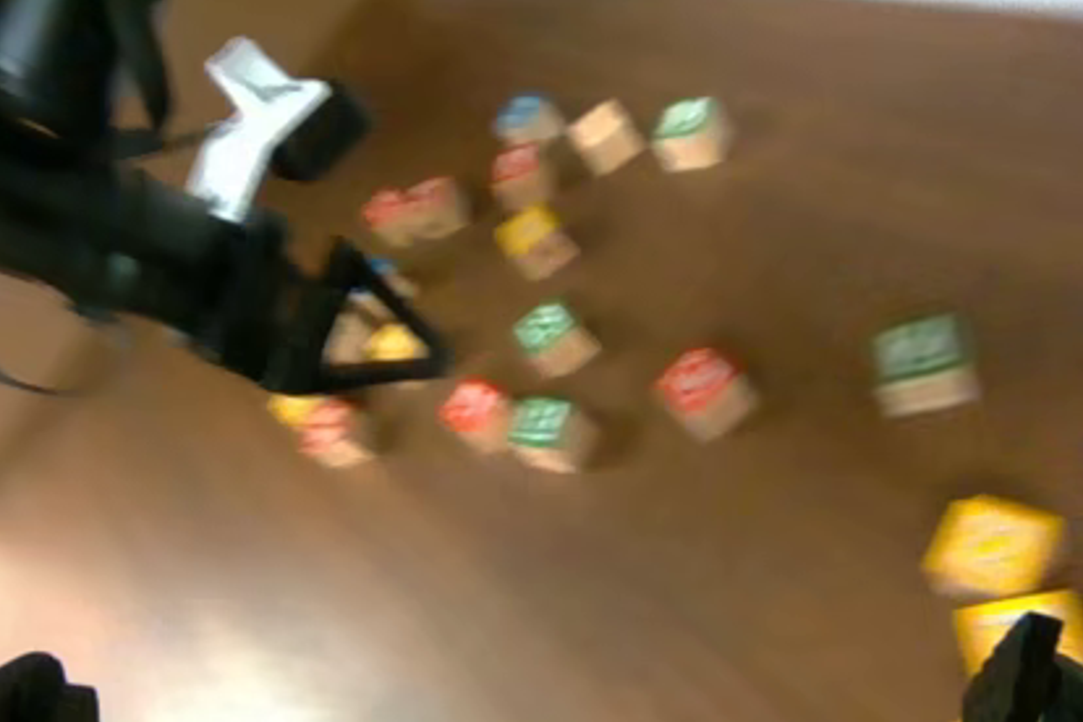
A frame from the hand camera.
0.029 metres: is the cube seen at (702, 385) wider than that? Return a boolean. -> True
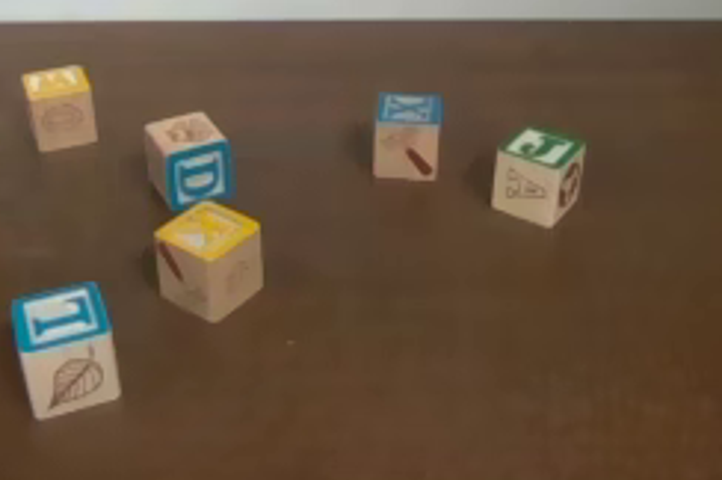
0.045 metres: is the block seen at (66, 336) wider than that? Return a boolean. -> False
